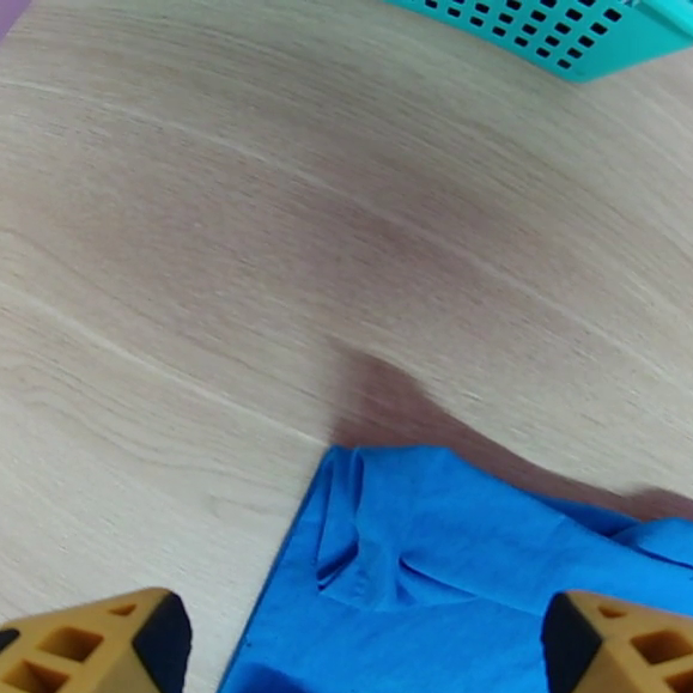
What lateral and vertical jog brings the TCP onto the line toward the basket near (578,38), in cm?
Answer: 8.4 cm right, then 13.4 cm up
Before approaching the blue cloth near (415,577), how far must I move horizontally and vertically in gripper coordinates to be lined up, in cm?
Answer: 1.9 cm right, then 6.6 cm down
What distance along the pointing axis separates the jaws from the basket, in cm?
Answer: 13.4 cm
